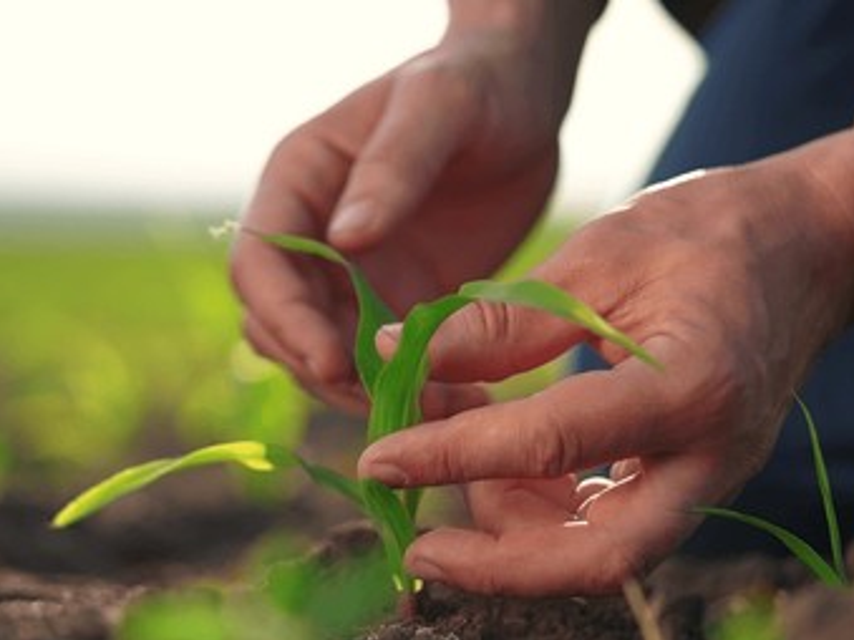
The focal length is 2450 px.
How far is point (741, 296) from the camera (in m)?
0.648
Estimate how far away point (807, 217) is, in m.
0.687
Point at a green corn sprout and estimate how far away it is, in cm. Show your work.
Location: (381, 391)
Edges: (59, 527), (568, 296)
Span in pixels = √((568 - 59)² + (527 - 296)²) = 559 px
Real span ≈ 14.8 cm
Depth = focal length · real span / span in pixels = 2450 · 14.8 / 559 = 64.9 cm
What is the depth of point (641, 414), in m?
0.625
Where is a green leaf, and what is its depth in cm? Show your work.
Location: (195, 459)
Edges: (54, 517), (353, 482)
Span in pixels = √((353 - 54)² + (517 - 482)²) = 301 px
Real span ≈ 7.6 cm
Depth = focal length · real span / span in pixels = 2450 · 7.6 / 301 = 61.9 cm
